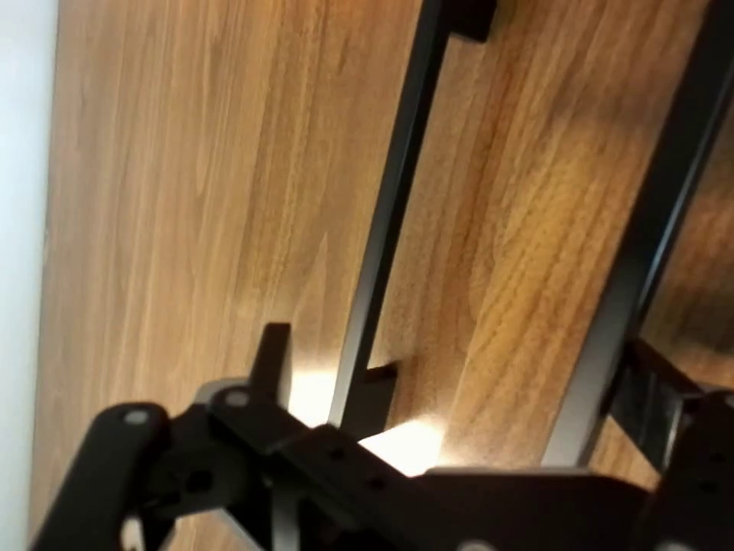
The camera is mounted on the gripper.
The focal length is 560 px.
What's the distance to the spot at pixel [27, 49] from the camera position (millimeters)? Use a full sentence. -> The spot at pixel [27, 49] lies at roughly 584 millimetres from the camera.
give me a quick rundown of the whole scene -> Close-up, tilted view of a brown wood-grain surface, likely furniture fronts, with black bar handles running diagonally across it. The black gripper shows along the bottom edge, with bright glare on the wood near it. A pale strip runs down the left side.
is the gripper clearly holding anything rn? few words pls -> nothing clearly held
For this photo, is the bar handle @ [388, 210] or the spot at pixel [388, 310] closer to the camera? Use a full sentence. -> For the bar handle @ [388, 210] versus the spot at pixel [388, 310], closer to the camera is the bar handle @ [388, 210].
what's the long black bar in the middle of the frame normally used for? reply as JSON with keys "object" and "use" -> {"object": "black bar handle", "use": "gripping to pull a drawer or cabinet door open or push it shut"}
